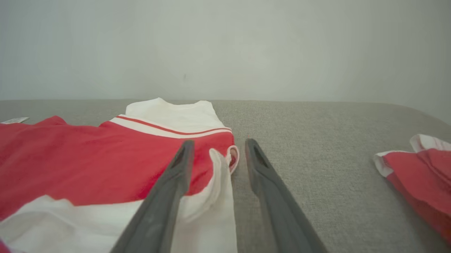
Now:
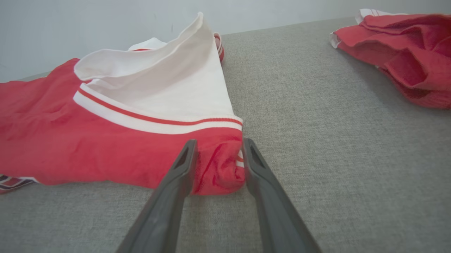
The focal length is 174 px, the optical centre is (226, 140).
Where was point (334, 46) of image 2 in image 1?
[380, 172]
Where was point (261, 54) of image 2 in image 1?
[286, 165]
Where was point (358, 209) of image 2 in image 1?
out of view
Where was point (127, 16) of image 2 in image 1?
[140, 56]
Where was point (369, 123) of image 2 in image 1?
out of view
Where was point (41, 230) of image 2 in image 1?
out of view
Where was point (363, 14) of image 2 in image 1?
[423, 144]
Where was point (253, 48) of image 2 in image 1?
[275, 147]
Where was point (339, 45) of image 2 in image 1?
[389, 177]
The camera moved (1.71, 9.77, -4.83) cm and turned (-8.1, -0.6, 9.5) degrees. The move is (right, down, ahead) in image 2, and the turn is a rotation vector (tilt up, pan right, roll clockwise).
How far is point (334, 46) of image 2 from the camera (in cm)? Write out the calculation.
Same point in image 1: (380, 172)
Lens distortion: too large to triangulate
Depth by eye ≈ 21.0 cm
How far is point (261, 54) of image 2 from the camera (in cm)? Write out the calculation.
Same point in image 1: (286, 165)
Lens distortion: small
With the camera's turn undone = (286, 165) rotated by (8.1, 0.6, -9.5) degrees = (289, 130)
Disparity in y = 130 - 54 = 76 px
Pixels from centre = 130 - 140 = -10 px
Depth = (focal length * move down - pixels from centre * move ahead) / disparity = (174 * 9.77 - (-10) * (-4.83)) / 76 = (1699.98 - 48.3) / 76 = 1651.68 / 76 = 21.7 cm
